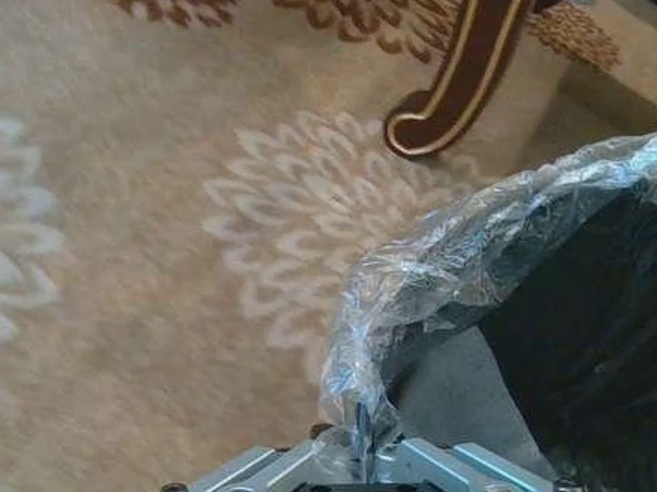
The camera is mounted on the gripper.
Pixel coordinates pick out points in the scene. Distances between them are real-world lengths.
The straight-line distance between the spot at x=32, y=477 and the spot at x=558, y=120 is 36.6 inches.
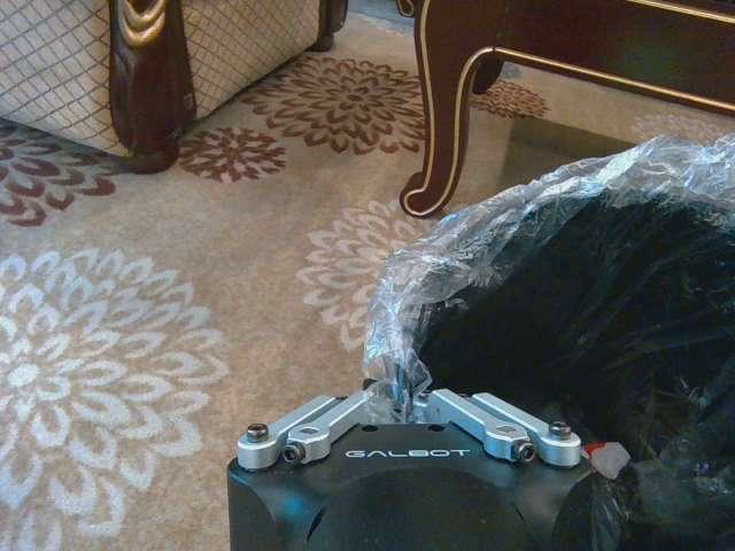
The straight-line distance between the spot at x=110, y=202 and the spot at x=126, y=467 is 19.4 inches.
